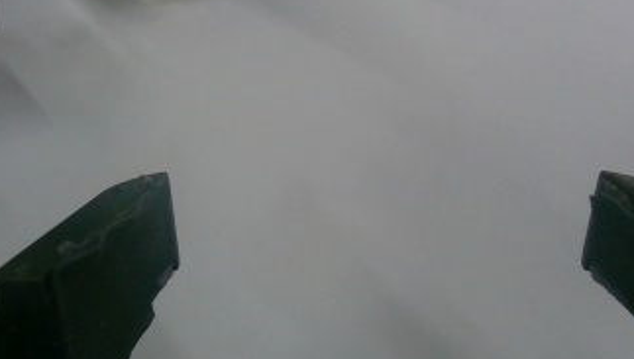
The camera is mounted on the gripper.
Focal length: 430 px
Of the two, pixel (507, 334) and pixel (444, 220), which is closest to the camera?
=> pixel (507, 334)
what is distance of pixel (77, 148) to the camera
=> 9.1 in
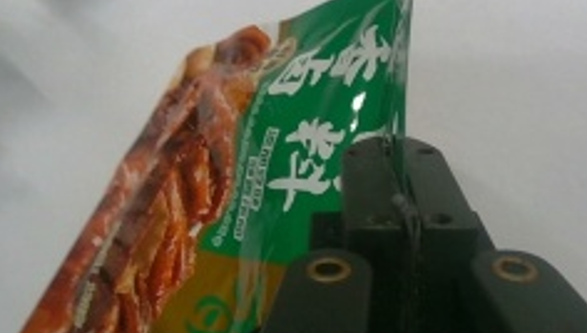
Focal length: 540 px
Of the two, pixel (257, 16) and pixel (458, 254), which is closest to the camera?
=> pixel (458, 254)
what is distance of pixel (100, 254) to the camera
=> 9.4 in
